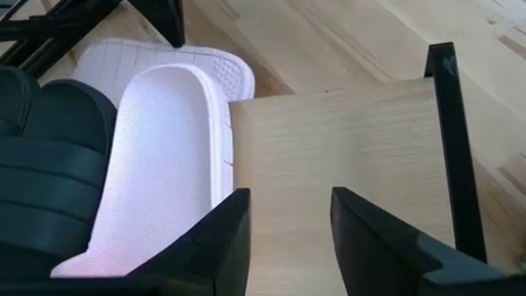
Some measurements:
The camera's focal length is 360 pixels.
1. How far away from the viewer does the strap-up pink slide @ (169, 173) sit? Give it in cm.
around 21.7 centimetres
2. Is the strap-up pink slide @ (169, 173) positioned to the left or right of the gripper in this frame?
left
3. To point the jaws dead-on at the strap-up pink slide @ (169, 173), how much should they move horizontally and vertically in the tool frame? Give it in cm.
6.6 centimetres to the left; 3.9 centimetres down
